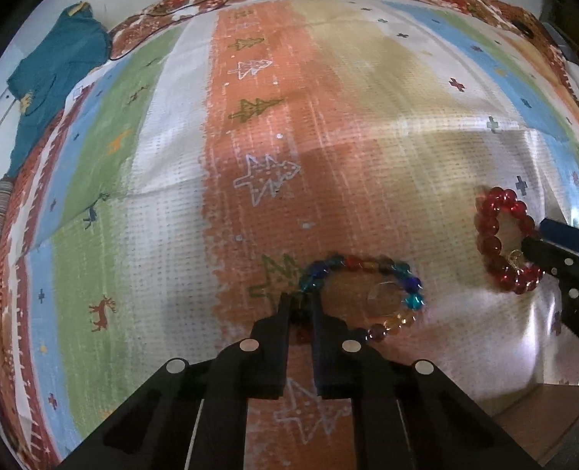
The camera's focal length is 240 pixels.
How much distance lies between the patterned cloth at column 160, row 182 and pixel column 143, row 173, point to point?
1.0 in
So how far is pixel column 115, row 150 from pixel column 429, row 213?
10.4 in
Ranking pixel column 429, row 213 and the patterned cloth at column 160, row 182 by distance from the camera, which comes out farther?
The patterned cloth at column 160, row 182
what is distance of pixel column 263, row 65 to the camera
7.1 in
